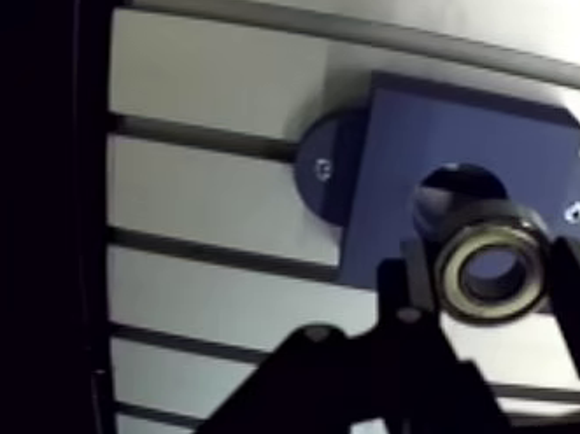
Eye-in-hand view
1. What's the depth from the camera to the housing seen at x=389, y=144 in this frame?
8.7 inches
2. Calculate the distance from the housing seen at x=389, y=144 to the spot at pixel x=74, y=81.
4.4 inches
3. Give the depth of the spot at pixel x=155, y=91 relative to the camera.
9.8 inches
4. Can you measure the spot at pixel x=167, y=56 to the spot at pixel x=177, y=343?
5.2 inches
